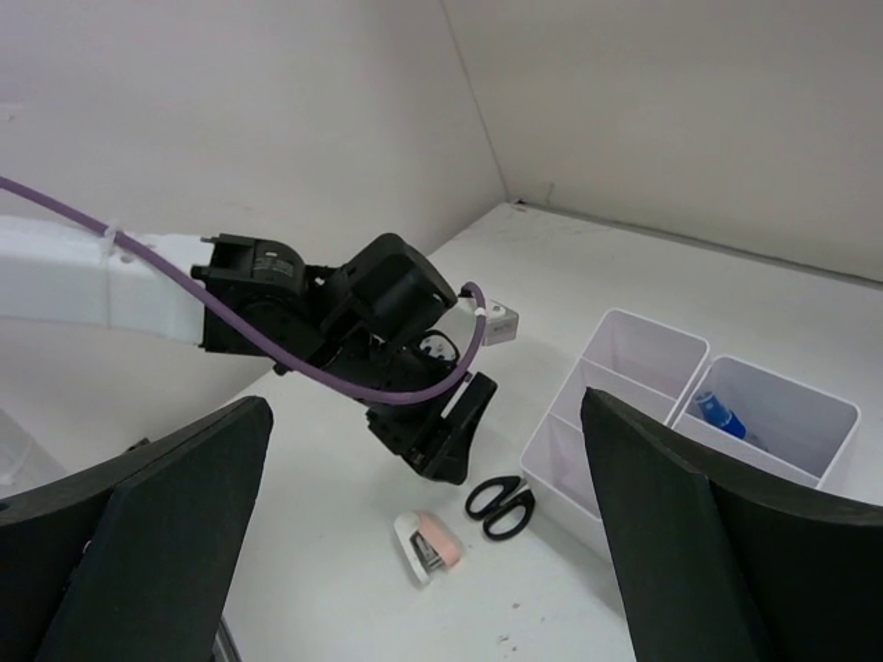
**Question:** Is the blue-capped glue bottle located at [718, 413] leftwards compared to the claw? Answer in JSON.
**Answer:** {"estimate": false}

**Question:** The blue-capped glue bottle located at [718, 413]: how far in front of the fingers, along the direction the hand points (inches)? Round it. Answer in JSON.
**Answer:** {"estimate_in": 5}

